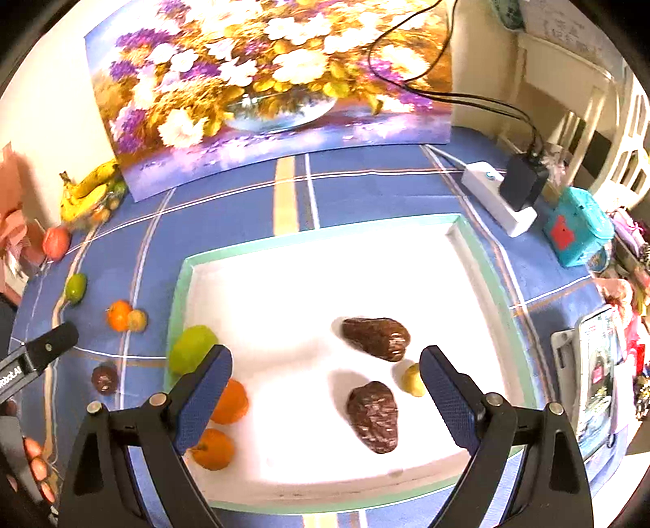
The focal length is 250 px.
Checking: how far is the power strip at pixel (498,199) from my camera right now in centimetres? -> 24.5 centimeters
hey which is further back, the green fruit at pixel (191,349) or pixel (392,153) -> pixel (392,153)
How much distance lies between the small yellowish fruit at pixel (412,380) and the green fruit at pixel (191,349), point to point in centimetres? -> 17.1 centimeters
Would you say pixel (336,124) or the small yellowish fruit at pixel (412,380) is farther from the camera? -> pixel (336,124)
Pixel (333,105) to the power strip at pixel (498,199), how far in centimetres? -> 26.2 centimeters
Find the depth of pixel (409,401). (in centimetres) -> 16.9 centimeters
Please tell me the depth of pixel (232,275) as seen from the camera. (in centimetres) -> 24.4 centimeters
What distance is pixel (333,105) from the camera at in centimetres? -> 30.1 centimeters
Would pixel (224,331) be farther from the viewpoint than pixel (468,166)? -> no
